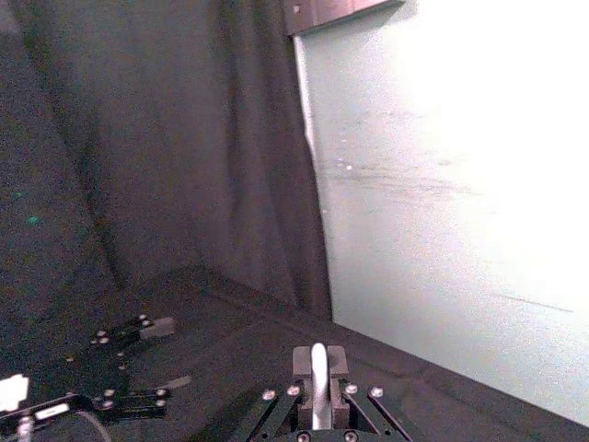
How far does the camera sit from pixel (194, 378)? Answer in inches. Close to 19.2 inches.
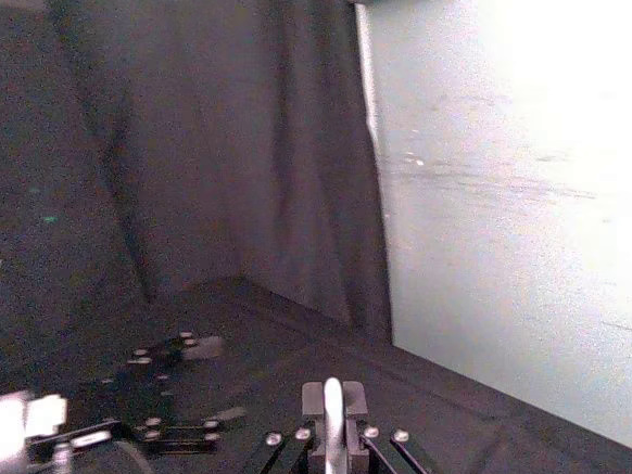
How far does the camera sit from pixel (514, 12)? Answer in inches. Close to 24.2 inches.
